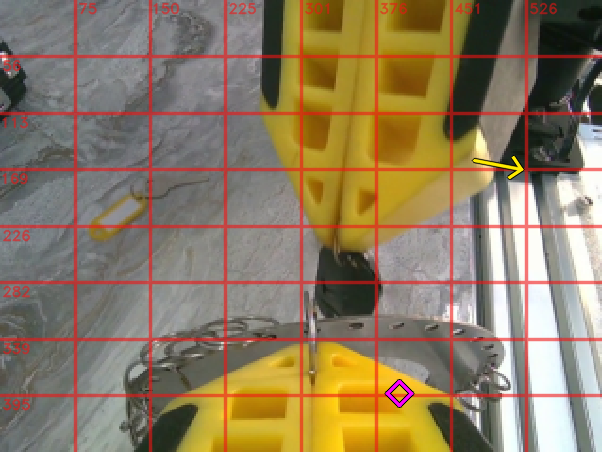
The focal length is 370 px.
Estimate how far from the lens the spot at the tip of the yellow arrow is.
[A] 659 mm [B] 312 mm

B

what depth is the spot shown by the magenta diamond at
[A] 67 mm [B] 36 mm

A

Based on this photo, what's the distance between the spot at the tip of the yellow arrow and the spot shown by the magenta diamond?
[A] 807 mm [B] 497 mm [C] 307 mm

C

